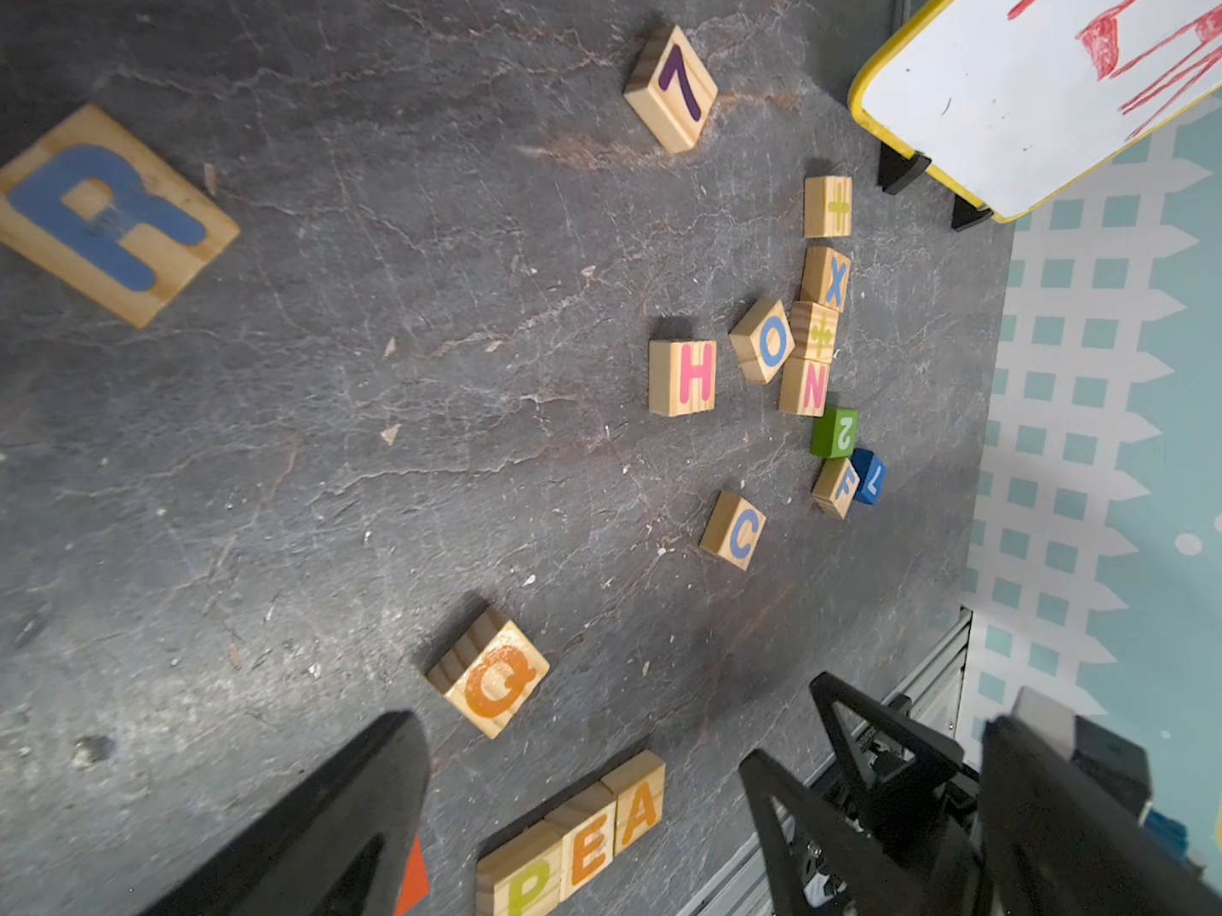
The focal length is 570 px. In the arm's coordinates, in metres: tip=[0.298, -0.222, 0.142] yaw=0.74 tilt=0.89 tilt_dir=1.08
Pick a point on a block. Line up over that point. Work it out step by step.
Block: at (85, 203)
Going straight down, the gripper lands at: (384, 541)
Error right in the picture ≈ -0.051 m
Error up in the picture ≈ 0.086 m
Picture right, in the arm's axes = (cos(yaw), sin(yaw)) = (cos(0.74), sin(0.74)) = (0.738, 0.674)
Picture up, in the arm's axes = (-sin(yaw), cos(yaw)) = (-0.674, 0.738)
Move = error right · picture right + error up · picture up = -0.051 · (0.738, 0.674) + 0.086 · (-0.674, 0.738) = (-0.096, 0.029) m
Target = tip + move = (0.298, -0.222) + (-0.096, 0.029) = (0.202, -0.193) m
Distance to move = √((-0.096)² + 0.029²) = 0.100 m
Lined up to begin with (within 0.02 m)? 0.100 ≥ 0.02, so no
